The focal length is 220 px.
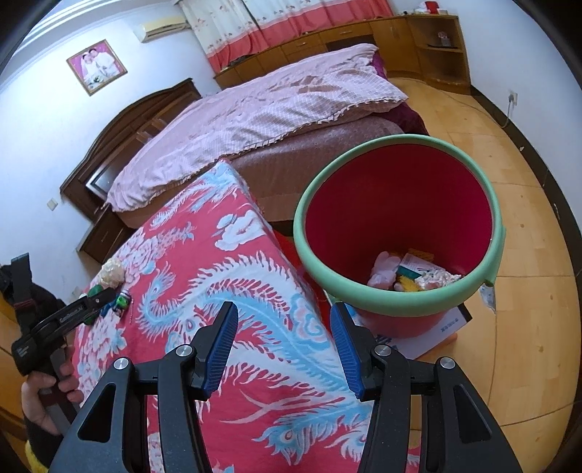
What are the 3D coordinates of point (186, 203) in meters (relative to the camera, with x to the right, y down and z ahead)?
(-0.192, -0.088, 0.396)

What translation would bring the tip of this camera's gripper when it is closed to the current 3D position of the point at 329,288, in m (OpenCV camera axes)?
(0.036, -0.003, 0.057)

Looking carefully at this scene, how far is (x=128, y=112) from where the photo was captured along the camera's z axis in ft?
5.10

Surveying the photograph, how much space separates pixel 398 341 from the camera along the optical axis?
13.49 inches

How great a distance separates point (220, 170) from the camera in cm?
41.2

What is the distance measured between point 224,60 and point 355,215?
3.43 m

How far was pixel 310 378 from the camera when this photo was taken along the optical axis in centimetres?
13.3

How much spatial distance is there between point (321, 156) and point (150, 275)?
0.52 metres

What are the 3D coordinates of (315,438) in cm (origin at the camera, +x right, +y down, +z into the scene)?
(1.9, 12.1, 10.5)

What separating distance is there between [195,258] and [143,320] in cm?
11.6

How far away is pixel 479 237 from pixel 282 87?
3.671 ft

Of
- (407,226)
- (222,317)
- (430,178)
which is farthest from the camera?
(407,226)

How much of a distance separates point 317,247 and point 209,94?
3328mm

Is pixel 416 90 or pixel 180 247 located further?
pixel 416 90

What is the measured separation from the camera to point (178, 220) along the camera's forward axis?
1.195ft

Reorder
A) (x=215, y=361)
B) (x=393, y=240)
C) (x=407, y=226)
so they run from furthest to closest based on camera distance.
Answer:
(x=393, y=240) > (x=407, y=226) > (x=215, y=361)

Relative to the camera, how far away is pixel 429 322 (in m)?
0.28

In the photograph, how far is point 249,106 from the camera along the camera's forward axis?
3.196ft

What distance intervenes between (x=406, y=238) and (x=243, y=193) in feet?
1.01

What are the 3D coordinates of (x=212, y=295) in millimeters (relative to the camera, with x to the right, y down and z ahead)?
(-75, 48, 219)

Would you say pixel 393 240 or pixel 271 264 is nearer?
pixel 271 264

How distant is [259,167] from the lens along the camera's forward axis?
689 millimetres

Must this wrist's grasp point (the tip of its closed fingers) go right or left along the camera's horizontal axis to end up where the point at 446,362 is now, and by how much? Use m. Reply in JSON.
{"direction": "right", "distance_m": 0.059}

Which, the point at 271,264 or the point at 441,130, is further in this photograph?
the point at 441,130

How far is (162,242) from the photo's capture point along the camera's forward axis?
34.7cm

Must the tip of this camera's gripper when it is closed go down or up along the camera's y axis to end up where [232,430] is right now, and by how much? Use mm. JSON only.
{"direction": "down", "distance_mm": 102}

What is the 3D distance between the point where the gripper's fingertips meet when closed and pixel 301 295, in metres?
0.05
